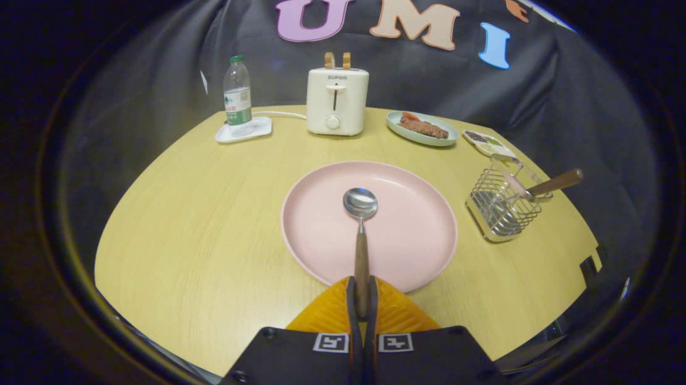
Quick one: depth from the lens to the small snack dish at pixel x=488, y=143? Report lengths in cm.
50.3
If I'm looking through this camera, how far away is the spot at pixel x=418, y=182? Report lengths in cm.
26.7
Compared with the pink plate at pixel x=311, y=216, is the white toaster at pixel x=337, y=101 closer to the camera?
No
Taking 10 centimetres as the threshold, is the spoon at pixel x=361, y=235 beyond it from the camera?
Yes
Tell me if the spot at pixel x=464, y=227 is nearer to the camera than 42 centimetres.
Yes
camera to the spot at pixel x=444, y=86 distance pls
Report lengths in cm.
65.0
